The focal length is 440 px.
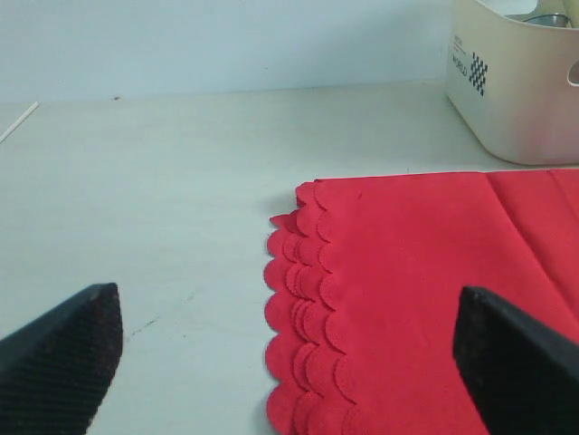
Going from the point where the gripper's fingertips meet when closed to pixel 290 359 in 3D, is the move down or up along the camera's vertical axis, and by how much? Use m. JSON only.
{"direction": "down", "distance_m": 0.075}

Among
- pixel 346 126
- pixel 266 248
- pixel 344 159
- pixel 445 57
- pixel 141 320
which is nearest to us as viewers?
pixel 141 320

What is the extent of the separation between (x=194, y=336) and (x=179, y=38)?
1.455 ft

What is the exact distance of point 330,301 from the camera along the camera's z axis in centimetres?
33.1

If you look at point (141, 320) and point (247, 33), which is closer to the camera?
point (141, 320)

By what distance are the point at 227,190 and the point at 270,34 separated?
0.882ft

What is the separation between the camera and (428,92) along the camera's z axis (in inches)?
24.35

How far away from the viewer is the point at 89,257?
0.389 meters

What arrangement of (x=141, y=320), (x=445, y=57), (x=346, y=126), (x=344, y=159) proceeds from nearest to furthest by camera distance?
(x=141, y=320)
(x=344, y=159)
(x=346, y=126)
(x=445, y=57)

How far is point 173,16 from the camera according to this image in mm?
598

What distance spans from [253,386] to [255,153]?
28.9 centimetres

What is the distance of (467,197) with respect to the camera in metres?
0.412

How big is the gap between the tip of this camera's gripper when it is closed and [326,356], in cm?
19.1

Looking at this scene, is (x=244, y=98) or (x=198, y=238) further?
(x=244, y=98)

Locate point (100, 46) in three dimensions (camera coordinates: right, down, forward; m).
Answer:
(-0.258, -0.208, 0.622)

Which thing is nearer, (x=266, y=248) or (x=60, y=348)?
(x=60, y=348)

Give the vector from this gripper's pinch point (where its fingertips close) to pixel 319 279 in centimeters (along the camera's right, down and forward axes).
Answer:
(2.4, 3.3, 22.9)

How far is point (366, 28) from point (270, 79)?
15.1cm

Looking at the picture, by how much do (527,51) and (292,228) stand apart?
0.259 meters

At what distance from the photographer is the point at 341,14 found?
0.600 m

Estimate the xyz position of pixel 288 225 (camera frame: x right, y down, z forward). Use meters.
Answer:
(0.000, 0.026, 0.406)

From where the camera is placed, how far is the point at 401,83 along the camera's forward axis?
65.0 cm

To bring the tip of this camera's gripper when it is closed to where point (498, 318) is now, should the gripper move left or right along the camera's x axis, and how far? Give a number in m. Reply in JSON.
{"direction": "right", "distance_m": 0.045}

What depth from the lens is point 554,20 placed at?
0.528m

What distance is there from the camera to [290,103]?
24.39 inches

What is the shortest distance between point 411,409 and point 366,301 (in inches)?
3.23

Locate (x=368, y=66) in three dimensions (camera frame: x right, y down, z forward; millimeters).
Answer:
(117, -188, 643)
